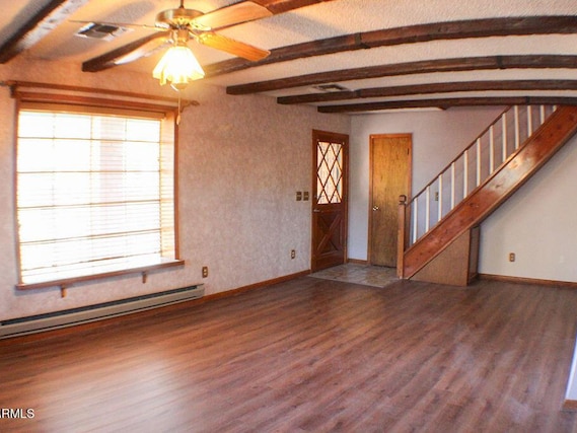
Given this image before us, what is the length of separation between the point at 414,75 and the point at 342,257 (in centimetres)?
393

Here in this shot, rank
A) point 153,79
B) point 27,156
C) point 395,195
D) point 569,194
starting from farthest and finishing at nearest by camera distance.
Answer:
point 395,195
point 569,194
point 153,79
point 27,156

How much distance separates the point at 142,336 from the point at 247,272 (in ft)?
6.46

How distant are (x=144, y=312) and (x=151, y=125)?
200 cm

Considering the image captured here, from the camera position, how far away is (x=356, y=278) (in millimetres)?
6760

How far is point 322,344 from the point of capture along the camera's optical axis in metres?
4.09

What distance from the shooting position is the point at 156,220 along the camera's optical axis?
5.08m

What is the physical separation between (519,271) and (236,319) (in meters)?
4.24

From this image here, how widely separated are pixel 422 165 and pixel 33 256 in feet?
17.8

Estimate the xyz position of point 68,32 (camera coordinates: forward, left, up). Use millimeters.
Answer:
(3297, 1580, 1318)

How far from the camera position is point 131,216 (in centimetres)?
485

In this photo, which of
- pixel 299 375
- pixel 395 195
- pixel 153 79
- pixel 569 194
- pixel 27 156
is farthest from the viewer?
pixel 395 195

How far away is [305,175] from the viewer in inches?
271

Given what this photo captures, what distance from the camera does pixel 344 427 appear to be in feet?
8.94

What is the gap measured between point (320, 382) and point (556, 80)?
378cm

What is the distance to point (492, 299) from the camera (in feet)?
18.5

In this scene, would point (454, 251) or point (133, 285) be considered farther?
point (454, 251)

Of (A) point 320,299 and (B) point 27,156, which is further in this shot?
(A) point 320,299

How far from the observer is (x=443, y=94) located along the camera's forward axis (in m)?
5.75

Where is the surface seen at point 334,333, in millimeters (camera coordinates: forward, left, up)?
(4395, -434, -1110)

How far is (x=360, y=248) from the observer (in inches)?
309

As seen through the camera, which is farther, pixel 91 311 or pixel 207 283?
pixel 207 283

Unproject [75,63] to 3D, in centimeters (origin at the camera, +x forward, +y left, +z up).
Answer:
(418, 194, 140)
